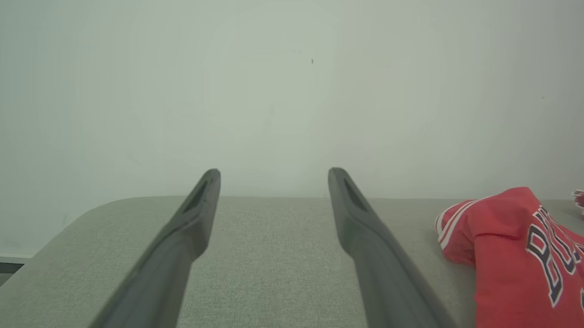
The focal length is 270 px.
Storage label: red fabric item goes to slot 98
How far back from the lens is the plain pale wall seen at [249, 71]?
approx. 53.0 cm

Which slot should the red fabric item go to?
Slot 98

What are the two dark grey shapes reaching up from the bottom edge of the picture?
They are the two fingers of a gripper.

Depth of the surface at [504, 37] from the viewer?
approx. 57.1 cm

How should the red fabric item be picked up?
Pinch a fold and lift gently

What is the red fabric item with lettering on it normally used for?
Wearing on the body

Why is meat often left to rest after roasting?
To keep its juices in

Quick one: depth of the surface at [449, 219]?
approx. 34.2 cm

